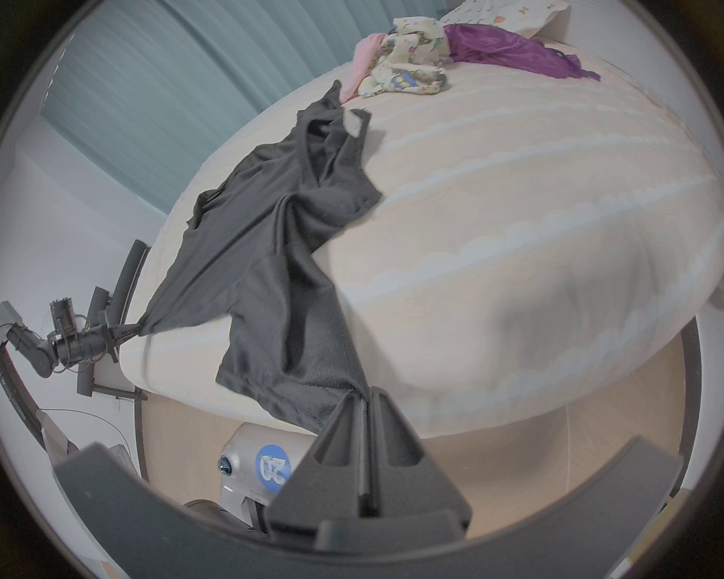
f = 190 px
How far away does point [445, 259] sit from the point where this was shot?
around 4.3 inches
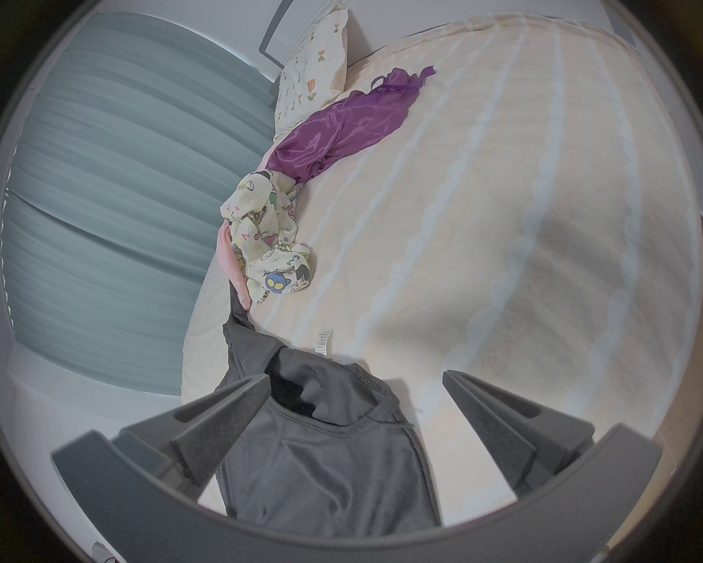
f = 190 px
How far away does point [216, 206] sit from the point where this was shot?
around 46.0 inches
